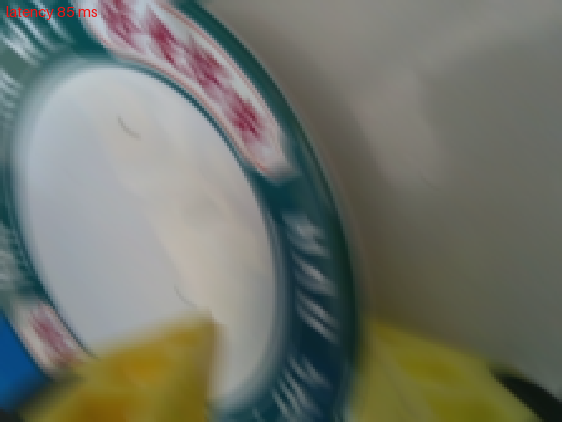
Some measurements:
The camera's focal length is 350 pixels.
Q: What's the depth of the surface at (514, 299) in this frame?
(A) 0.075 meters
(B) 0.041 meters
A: (A) 0.075 meters
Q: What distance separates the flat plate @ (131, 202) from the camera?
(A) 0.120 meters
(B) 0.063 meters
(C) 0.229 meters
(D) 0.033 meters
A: (A) 0.120 meters
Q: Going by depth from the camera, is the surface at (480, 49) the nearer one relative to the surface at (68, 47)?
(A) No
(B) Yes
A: (B) Yes
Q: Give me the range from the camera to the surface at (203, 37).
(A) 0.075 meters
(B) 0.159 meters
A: (A) 0.075 meters
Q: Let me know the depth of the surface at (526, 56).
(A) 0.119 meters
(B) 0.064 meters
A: (B) 0.064 meters
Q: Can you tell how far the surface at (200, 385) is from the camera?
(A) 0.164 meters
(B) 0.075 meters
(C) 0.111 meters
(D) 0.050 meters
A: (B) 0.075 meters
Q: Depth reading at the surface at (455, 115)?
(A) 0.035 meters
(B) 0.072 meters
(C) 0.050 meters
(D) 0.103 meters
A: (B) 0.072 meters
